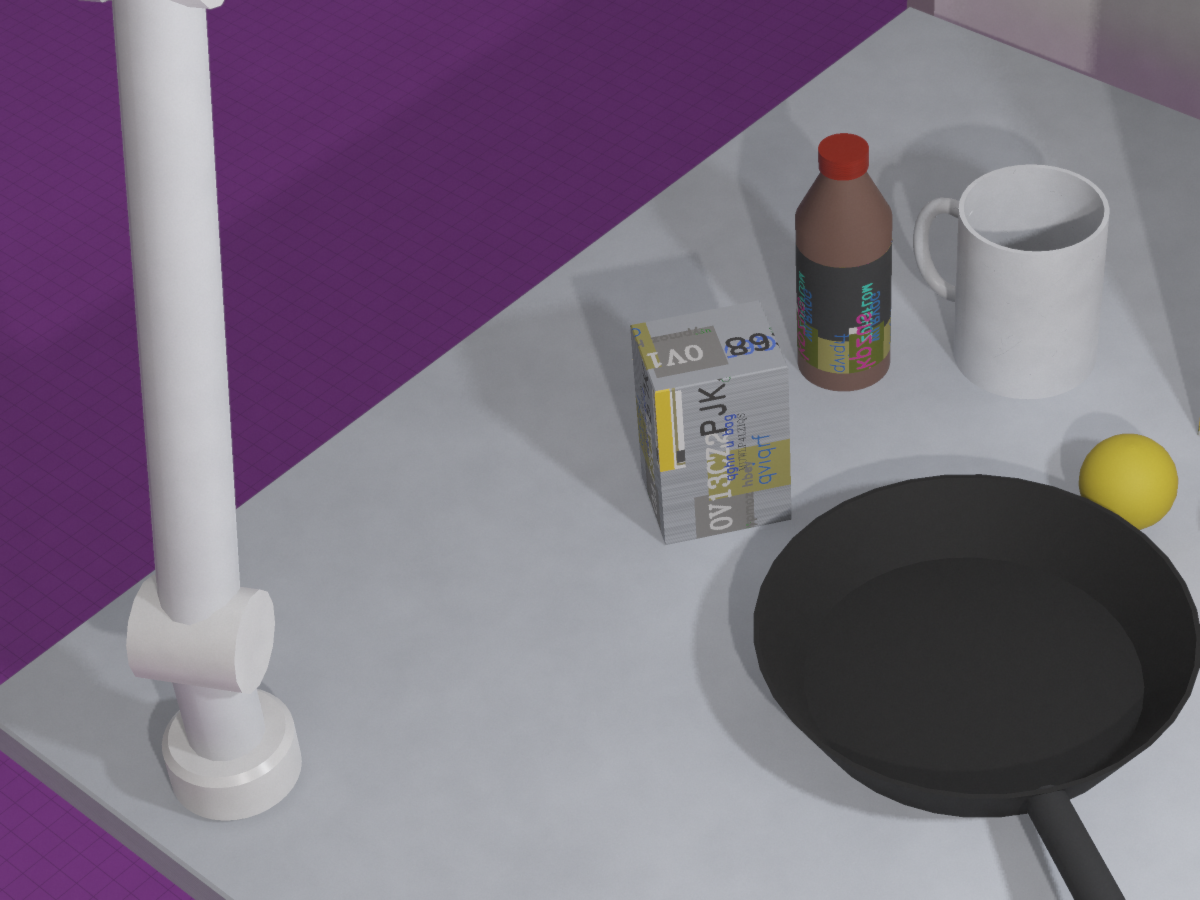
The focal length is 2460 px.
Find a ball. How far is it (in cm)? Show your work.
Location: (1130, 478)
Edge pixels: (1089, 452), (1173, 500)
Size in the image = √((1173 - 1089)² + (500 - 452)²) = 97 px
Physical size ≈ 5.5 cm
Distance = focal length × physical size / size in the image = 2460 × 5.5 / 97 = 139.5 cm
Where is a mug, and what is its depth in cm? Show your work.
Location: (1019, 294)
Edge pixels: (996, 393), (1016, 165)
Size in the image = √((1016 - 996)² + (393 - 165)²) = 229 px
Physical size ≈ 14.1 cm
Distance = focal length × physical size / size in the image = 2460 × 14.1 / 229 = 151.5 cm
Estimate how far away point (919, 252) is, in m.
1.558
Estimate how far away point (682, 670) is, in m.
1.382
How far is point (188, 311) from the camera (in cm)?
117.6
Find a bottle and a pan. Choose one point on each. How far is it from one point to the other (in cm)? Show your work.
Bottle: pixel (843, 271), depth ≈ 148.2 cm
Pan: pixel (980, 650), depth ≈ 137.3 cm
Offset across the image ≈ 22.9 cm
Depth offset = 148.2 - 137.3 = 10.9 cm
Distance = √(offset across the image² + depth offset²) = √(22.9² + 10.9²) = 25.4 cm
